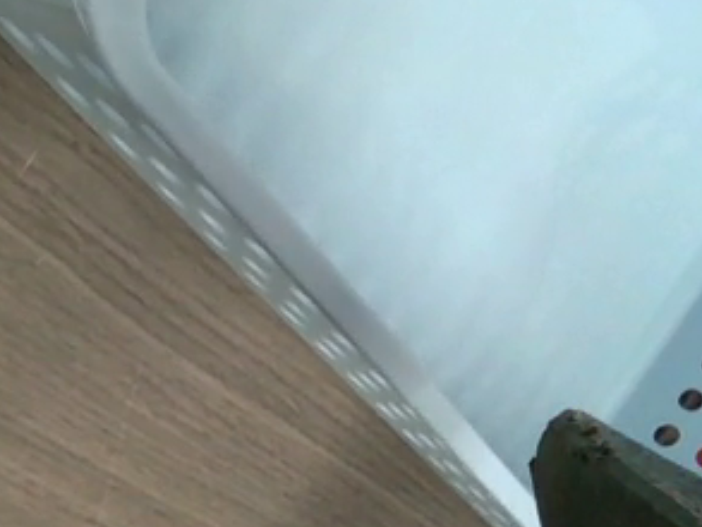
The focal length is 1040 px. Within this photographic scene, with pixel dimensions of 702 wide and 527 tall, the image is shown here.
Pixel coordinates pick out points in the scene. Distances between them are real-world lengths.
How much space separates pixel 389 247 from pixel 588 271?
0.089 m

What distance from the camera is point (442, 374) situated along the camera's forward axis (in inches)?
11.86

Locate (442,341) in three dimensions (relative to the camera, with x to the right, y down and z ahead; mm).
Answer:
(25, 22, 296)

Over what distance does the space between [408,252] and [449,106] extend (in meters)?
0.039

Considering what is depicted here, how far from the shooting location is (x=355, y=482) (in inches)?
11.56

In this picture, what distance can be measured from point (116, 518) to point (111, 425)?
26mm

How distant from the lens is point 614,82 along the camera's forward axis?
30.8 cm

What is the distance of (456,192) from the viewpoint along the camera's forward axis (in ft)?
0.917

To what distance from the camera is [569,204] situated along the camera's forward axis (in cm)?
31.4

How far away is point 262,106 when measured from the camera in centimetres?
22.9

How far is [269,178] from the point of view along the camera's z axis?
0.777 ft

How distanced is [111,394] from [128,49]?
12.9 centimetres

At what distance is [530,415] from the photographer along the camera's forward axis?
1.109ft

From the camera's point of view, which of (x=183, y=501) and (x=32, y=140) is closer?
(x=32, y=140)

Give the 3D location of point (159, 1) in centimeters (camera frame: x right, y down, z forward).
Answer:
(-3.8, -5.2, 20.4)

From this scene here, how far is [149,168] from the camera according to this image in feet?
0.636

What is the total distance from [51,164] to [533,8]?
0.137m

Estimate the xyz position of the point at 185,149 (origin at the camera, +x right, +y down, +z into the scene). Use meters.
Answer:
(-0.020, -0.014, 0.123)

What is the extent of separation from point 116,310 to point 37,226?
0.029 metres

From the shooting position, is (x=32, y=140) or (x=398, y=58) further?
(x=398, y=58)
